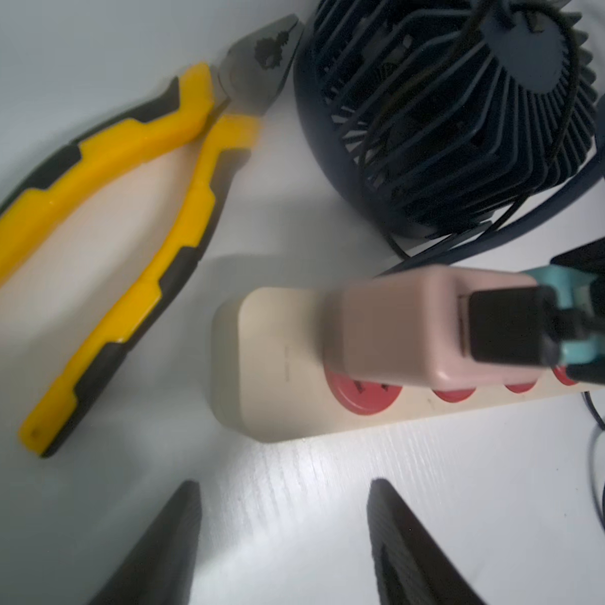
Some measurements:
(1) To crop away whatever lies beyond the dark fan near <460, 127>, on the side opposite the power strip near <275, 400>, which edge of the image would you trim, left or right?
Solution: Right.
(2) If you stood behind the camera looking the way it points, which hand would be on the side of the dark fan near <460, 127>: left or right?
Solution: Right.
